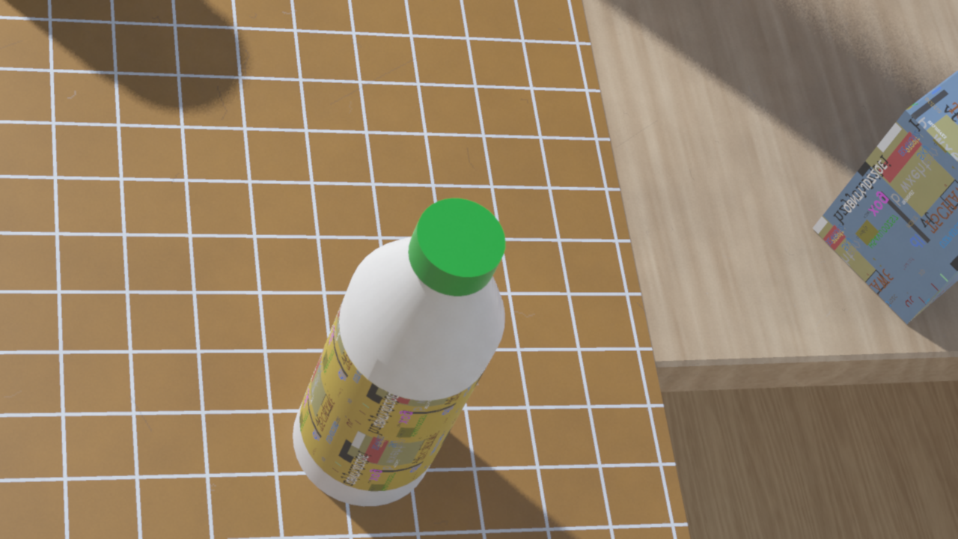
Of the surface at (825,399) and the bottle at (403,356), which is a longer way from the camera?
The surface at (825,399)

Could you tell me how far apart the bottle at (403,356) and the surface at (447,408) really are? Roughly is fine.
40 mm

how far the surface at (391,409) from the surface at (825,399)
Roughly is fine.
985 mm

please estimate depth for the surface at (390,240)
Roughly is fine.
792 mm

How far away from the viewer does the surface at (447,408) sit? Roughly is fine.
662 mm

